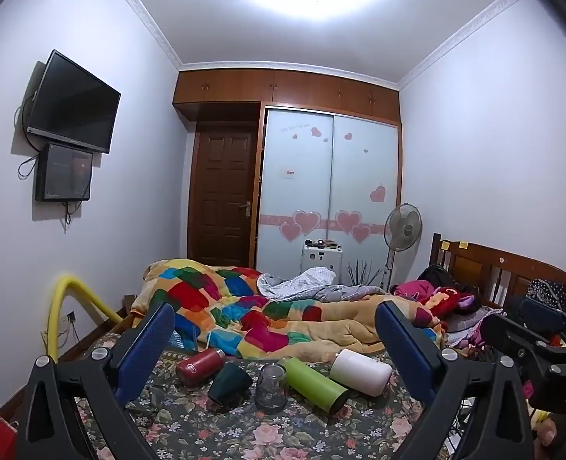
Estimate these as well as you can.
What's the distance to the point at (119, 225) from the camera position? -> Around 1.59 meters
What's the distance to the point at (110, 106) from the camera position? -> Around 1.13 meters
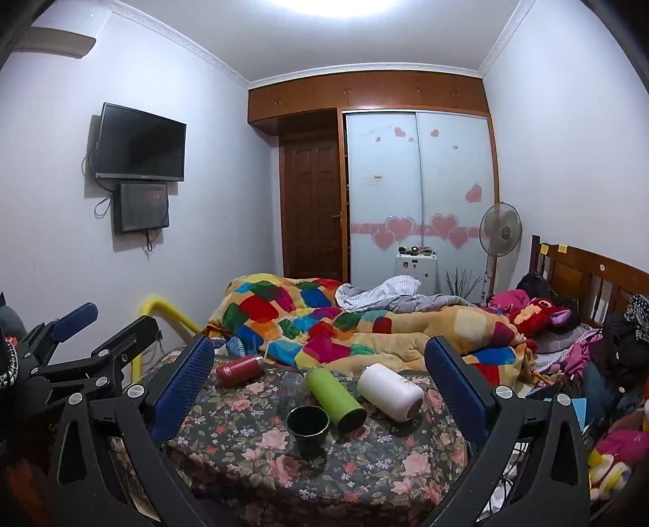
What's the distance to the point at (213, 322) from the camera position? -> Around 1.12 meters
What's the distance to the point at (162, 345) from the camera position? -> Around 1.45 meters
